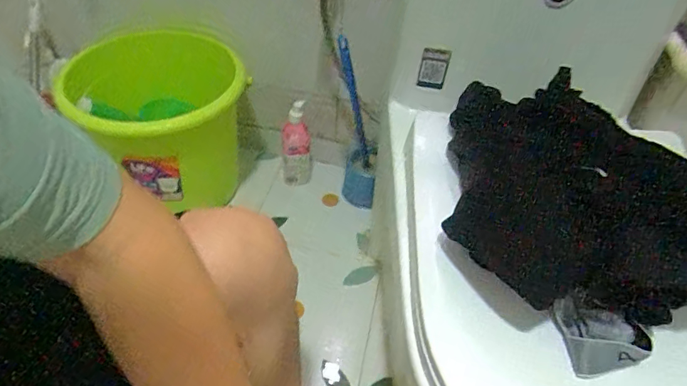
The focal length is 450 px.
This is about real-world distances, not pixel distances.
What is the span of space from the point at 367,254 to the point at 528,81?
0.471m

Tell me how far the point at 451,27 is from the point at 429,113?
232 mm

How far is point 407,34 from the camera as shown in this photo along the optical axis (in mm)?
888

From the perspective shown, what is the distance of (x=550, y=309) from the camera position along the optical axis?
15.90 inches

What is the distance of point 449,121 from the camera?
56.3cm

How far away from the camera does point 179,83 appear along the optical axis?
42.57 inches

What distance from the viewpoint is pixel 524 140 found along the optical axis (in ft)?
1.583

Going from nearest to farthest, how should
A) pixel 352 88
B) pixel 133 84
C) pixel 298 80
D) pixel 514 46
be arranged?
pixel 514 46
pixel 352 88
pixel 298 80
pixel 133 84

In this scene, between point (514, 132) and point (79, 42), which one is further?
point (79, 42)

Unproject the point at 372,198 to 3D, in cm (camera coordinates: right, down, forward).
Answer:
(6.6, 1.2, 104.0)

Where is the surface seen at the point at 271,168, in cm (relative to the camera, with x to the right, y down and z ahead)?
(-17.8, -6.2, 112.5)

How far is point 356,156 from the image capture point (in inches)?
41.71

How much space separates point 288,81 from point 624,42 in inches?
26.01

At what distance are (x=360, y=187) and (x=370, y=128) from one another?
15.2 cm

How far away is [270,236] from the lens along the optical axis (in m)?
0.402

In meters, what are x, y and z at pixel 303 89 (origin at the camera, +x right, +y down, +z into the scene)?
(-0.091, -0.237, 1.039)

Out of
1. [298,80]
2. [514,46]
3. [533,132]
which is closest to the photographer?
[533,132]

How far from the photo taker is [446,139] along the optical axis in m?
0.562

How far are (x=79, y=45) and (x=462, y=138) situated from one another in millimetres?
1046

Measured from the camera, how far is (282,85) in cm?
105.8

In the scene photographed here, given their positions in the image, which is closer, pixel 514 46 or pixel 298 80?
pixel 514 46

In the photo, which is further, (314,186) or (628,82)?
(314,186)

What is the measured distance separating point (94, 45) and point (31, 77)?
0.702ft
